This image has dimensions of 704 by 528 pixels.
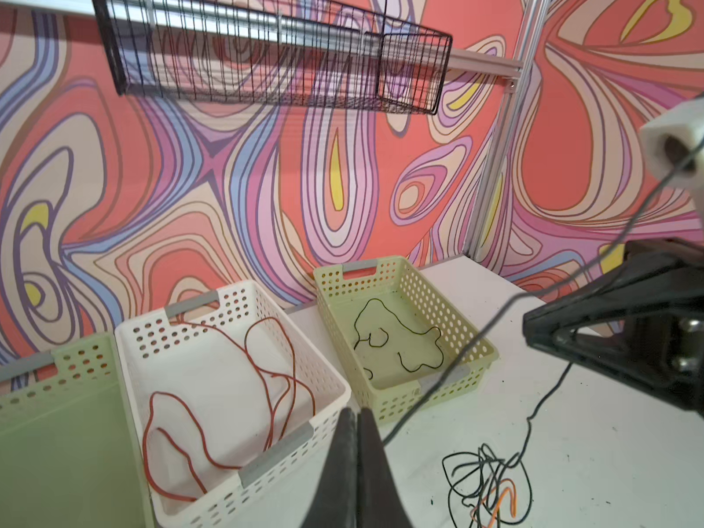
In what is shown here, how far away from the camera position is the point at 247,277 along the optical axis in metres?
0.571

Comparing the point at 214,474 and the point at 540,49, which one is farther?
the point at 540,49

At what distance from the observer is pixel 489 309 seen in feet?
2.159

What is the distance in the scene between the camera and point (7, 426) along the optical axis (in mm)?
378

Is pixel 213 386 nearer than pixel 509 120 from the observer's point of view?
Yes

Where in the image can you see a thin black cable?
(453,364)

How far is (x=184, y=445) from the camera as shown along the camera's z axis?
0.376 metres

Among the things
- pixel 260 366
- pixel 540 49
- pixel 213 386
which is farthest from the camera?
pixel 540 49

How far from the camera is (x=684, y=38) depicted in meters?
0.471

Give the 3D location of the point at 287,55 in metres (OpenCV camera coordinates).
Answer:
(-0.100, -0.303, 0.454)

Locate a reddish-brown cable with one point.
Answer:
(266, 379)

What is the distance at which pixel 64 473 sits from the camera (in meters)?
0.346

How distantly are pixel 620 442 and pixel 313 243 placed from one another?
57.5 cm

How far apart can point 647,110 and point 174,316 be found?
88.9 cm

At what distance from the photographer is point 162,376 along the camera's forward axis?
0.456 meters

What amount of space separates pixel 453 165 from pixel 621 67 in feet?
1.101

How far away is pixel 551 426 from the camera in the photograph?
1.427 feet

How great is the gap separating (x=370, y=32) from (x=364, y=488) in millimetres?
548

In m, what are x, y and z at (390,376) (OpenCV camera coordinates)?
(0.063, 0.171, 0.486)
